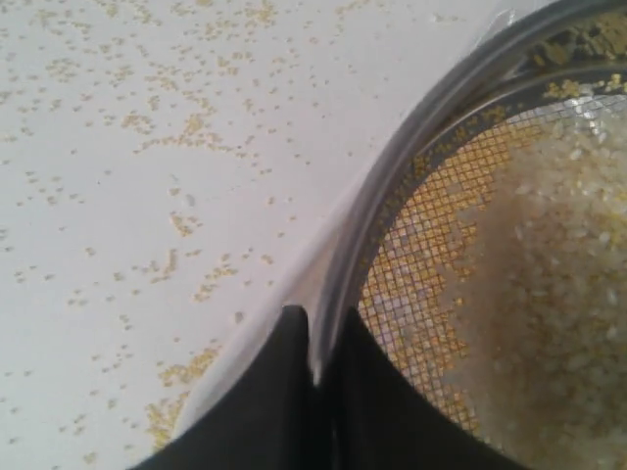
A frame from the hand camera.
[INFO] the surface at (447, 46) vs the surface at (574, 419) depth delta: 6.9 cm
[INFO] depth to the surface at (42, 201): 18.4 cm
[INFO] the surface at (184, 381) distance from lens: 17.9 cm
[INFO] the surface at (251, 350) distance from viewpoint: 18.3 cm
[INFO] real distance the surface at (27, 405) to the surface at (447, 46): 22.5 cm
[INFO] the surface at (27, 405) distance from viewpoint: 17.1 cm
